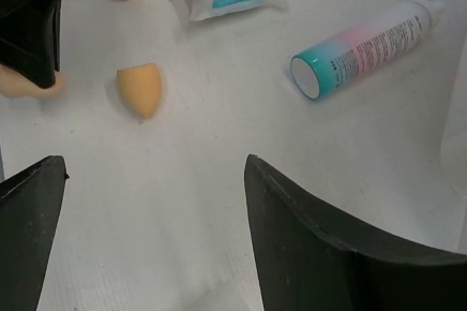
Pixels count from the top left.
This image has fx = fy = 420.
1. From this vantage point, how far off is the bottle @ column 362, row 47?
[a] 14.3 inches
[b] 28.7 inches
a
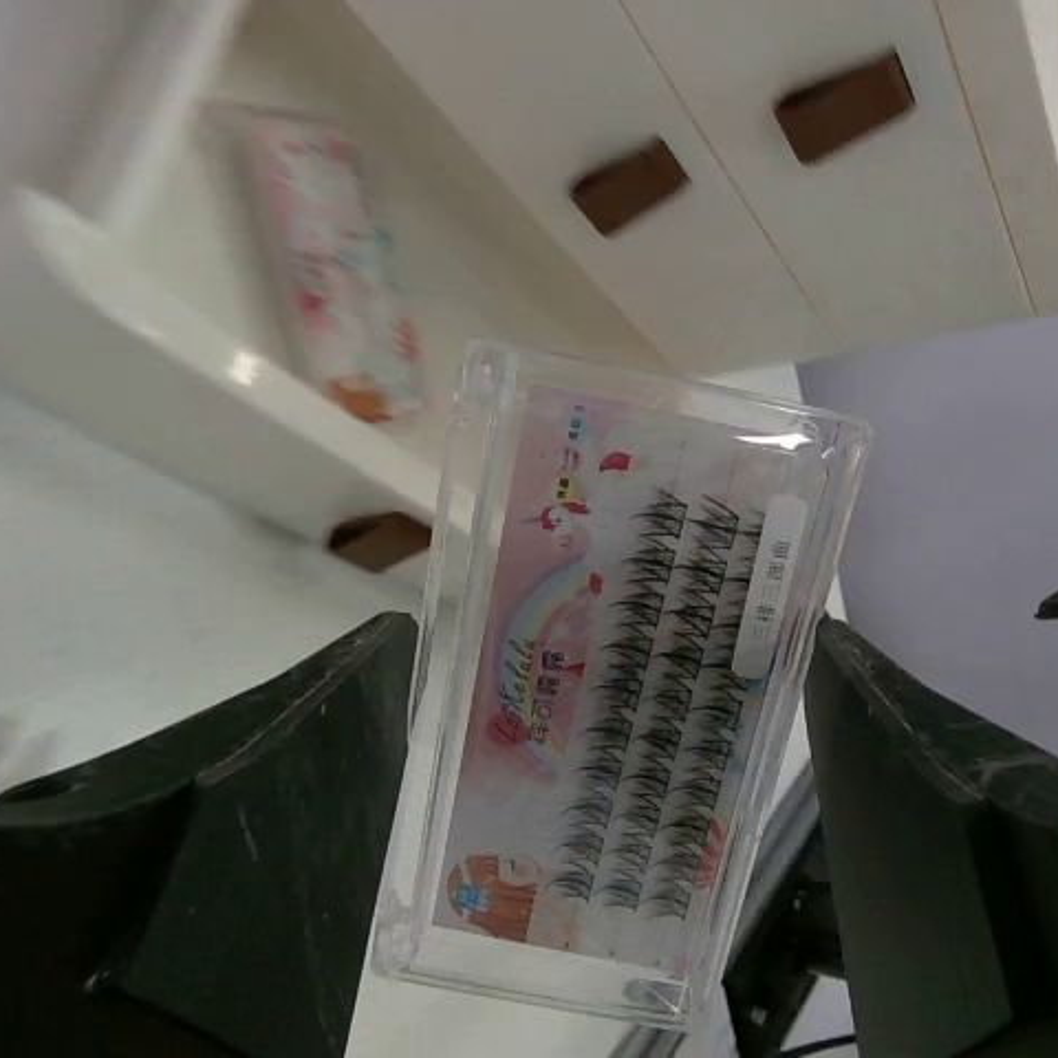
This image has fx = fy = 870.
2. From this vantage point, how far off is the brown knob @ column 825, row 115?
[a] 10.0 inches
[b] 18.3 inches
a
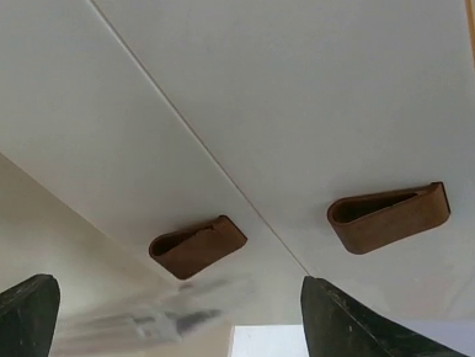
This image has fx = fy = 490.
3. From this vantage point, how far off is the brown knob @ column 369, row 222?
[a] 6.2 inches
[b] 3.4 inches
a
